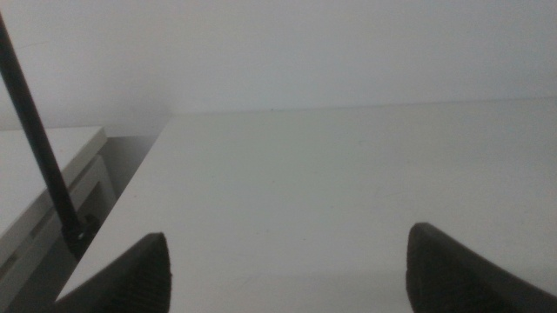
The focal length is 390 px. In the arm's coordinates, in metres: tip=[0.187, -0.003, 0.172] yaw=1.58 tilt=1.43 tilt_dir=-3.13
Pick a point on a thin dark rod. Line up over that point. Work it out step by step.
Thin dark rod: at (39, 148)
Spot straight below the gripper: below the picture
Gap right in the picture: about -0.267 m
Gap up in the picture: about 0.292 m
Picture right, in the arm's axes = (cos(yaw), sin(yaw)) = (cos(1.58), sin(1.58)) = (-0.009, 1.000)
Picture up, in the arm's axes = (-sin(yaw), cos(yaw)) = (-1.000, -0.009)
Move = gap right * picture right + gap up * picture up = -0.267 * (-0.009, 1.000) + 0.292 * (-1.000, -0.009) = (-0.290, -0.270) m
Target = tip + move = (0.187, -0.003) + (-0.290, -0.270) = (-0.103, -0.273) m
Length of the move = sqrt((-0.290)^2 + (-0.270)^2) = 0.396 m
Lined up to begin with (within 0.02 m)? 0.396 >= 0.02, so no
